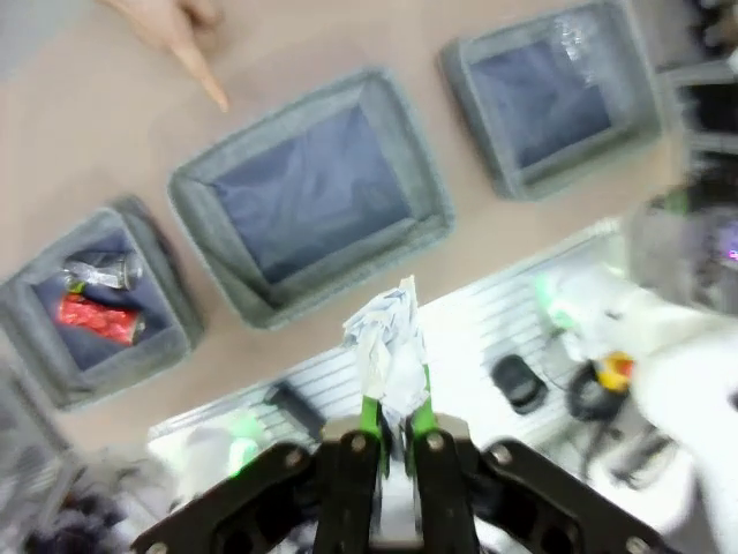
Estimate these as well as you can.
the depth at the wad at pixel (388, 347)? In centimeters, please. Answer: 12.8
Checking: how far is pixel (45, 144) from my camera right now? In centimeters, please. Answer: 43.9
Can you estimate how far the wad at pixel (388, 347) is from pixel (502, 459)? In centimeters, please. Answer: 4.9
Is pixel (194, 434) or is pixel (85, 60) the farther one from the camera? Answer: pixel (194, 434)
